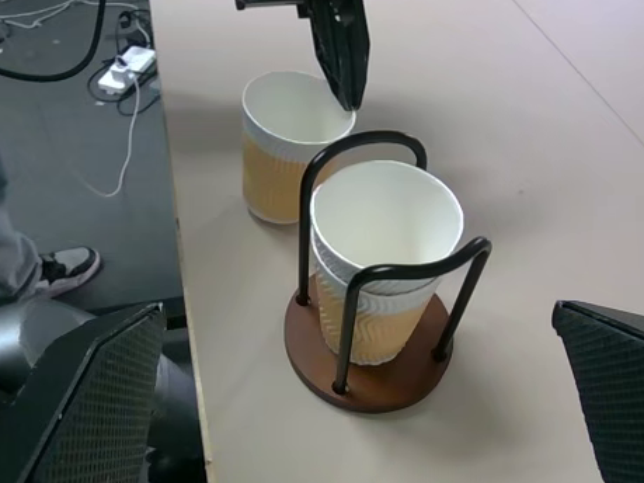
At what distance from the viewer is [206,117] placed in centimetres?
46.5

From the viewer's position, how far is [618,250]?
399 millimetres

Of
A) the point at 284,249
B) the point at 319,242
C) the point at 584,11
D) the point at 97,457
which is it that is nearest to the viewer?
the point at 97,457

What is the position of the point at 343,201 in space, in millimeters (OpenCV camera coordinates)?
(11, -20, 284)

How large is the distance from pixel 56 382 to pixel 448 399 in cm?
28.6

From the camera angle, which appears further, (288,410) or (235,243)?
(235,243)

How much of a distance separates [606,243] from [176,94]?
0.365 meters

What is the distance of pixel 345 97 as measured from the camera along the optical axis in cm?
35.3

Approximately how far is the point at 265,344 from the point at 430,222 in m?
0.128

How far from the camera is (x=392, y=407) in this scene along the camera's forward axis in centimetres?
31.2

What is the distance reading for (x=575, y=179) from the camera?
1.451 feet

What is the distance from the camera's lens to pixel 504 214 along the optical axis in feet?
1.359

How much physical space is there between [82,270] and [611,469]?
1.241 metres

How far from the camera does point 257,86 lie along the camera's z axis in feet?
1.206

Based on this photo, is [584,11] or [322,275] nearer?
[322,275]

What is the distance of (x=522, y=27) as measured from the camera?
0.581 meters

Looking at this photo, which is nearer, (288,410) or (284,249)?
(288,410)

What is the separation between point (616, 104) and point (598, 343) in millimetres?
488

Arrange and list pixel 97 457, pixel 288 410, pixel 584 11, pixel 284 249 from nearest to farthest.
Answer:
pixel 97 457 → pixel 288 410 → pixel 284 249 → pixel 584 11

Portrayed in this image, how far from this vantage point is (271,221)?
15.47 inches

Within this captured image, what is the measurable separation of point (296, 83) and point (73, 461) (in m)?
0.331

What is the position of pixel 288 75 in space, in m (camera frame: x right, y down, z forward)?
(-0.022, -0.109, 0.367)

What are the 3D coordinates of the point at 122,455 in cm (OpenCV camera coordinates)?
(-3.0, 3.2, 8.0)
